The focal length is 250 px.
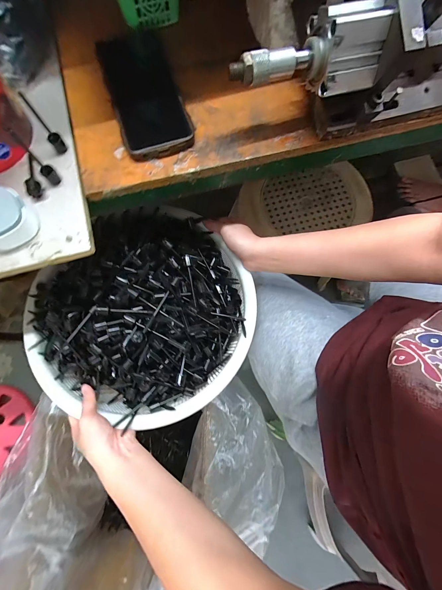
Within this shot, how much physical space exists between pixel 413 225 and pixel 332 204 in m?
0.392

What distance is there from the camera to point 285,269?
370 millimetres

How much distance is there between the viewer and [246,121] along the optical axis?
29.9 centimetres

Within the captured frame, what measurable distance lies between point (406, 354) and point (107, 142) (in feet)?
1.226

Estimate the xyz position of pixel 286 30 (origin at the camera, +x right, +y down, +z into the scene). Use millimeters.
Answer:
(75, -301, 284)

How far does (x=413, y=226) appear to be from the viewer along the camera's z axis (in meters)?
0.273

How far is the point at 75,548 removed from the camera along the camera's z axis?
0.444 m

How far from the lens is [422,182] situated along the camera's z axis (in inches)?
34.95

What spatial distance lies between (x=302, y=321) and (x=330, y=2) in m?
0.333

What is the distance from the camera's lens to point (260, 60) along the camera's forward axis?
0.227m

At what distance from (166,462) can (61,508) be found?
1.005 ft

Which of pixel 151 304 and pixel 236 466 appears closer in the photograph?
pixel 151 304

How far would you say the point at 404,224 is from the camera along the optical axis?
11.00 inches

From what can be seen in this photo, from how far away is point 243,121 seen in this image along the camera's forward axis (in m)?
0.299

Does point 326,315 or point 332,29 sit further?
point 326,315

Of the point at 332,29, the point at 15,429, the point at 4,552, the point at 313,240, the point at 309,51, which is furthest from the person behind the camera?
the point at 15,429

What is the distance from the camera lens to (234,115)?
30.0cm

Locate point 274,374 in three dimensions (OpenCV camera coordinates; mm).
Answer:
(82, 121, 382)

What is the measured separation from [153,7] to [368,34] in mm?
258

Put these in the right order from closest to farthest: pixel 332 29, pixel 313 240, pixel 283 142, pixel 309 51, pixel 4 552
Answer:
pixel 332 29
pixel 309 51
pixel 283 142
pixel 313 240
pixel 4 552

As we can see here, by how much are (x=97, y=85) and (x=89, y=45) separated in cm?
6.7

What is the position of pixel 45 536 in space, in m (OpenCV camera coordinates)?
(-0.283, 0.388, 0.403)

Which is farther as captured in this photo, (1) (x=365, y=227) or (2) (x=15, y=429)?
(2) (x=15, y=429)
